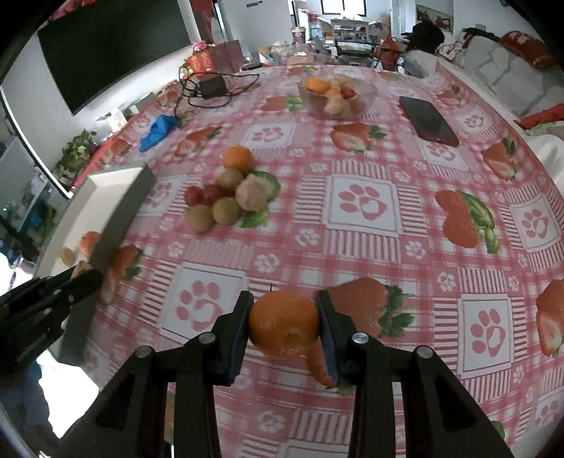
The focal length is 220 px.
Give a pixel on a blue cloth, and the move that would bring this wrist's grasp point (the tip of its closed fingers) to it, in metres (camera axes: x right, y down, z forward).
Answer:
(157,128), offset (-0.287, -0.289, 0.252)

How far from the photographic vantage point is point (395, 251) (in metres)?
0.166

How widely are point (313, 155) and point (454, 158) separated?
0.206 metres

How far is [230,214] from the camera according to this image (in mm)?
193

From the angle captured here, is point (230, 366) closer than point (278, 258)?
Yes

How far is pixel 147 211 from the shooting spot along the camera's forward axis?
240 mm

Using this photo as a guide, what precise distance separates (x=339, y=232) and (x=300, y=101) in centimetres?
29.2

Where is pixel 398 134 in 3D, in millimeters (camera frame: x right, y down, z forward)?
(165, -153, 255)

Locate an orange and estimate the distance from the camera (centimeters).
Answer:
[283, 327], 9.0 centimeters

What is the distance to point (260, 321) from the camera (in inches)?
3.67

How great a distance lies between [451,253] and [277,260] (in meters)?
0.160

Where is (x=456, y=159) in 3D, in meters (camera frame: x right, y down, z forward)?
(0.243, -0.113, 0.218)

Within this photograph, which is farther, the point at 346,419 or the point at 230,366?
the point at 346,419

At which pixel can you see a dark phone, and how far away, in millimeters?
[428,121], 258 millimeters

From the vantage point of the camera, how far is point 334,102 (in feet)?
0.836

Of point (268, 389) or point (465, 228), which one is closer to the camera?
point (268, 389)

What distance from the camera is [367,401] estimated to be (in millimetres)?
46

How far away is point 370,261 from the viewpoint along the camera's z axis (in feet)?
0.543

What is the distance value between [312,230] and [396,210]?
0.086 metres

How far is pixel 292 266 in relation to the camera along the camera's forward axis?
0.173m
